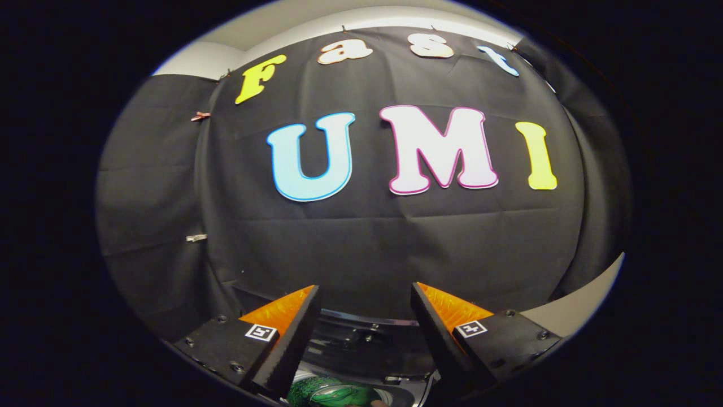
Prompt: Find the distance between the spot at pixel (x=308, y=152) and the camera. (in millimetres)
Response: 545 millimetres.

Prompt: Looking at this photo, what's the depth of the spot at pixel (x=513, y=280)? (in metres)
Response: 0.459 metres.

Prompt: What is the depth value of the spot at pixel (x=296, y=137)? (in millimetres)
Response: 546 millimetres.

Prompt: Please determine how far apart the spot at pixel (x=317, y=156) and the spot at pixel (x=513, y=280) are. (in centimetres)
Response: 83.8 centimetres.

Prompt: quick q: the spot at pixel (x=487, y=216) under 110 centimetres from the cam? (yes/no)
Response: Yes.

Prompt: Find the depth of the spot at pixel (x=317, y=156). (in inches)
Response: 21.3 inches.

